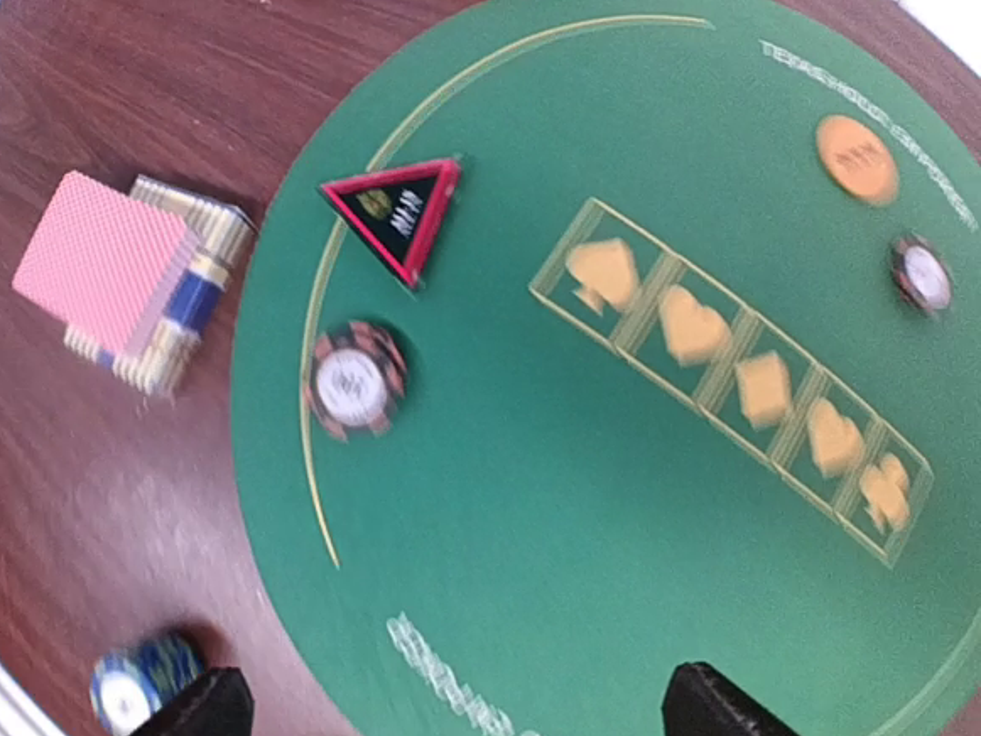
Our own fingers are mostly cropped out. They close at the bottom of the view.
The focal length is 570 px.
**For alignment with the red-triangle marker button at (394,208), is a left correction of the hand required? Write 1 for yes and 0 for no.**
1

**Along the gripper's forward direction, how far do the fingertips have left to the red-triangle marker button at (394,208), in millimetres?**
189 millimetres.

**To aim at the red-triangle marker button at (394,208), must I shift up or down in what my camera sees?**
Up.

